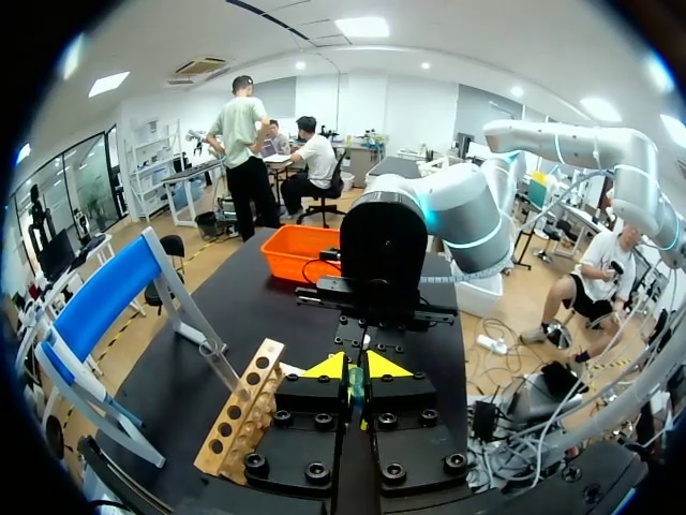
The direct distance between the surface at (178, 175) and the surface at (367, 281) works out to 3.400 meters.
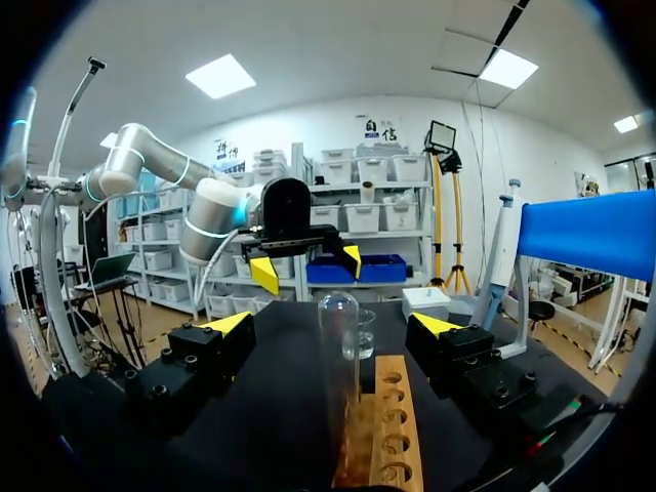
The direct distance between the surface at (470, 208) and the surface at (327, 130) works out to 1.903 meters.
